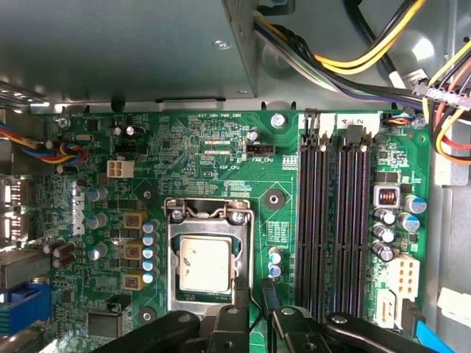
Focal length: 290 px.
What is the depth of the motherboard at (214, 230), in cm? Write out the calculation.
Physical size: about 24.5 cm
Opposite edges: (20, 234), (426, 226)
Size in the image = sqrt((426 - 20)^2 + (234 - 226)^2) = 406 px
Depth = focal length * physical size / size in the image = 290 * 24.5 / 406 = 17.5 cm
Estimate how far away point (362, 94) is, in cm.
15.0
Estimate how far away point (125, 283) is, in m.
0.175
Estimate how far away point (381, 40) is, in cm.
11.2
